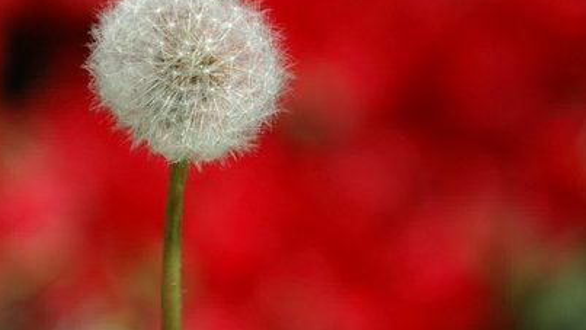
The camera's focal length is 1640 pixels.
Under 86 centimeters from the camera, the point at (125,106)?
Yes

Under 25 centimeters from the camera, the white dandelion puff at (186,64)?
No

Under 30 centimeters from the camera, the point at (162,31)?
No

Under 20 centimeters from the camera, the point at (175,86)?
No

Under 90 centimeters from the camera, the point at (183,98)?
Yes

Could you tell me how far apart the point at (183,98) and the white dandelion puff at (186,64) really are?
Roughly 0.8 centimeters

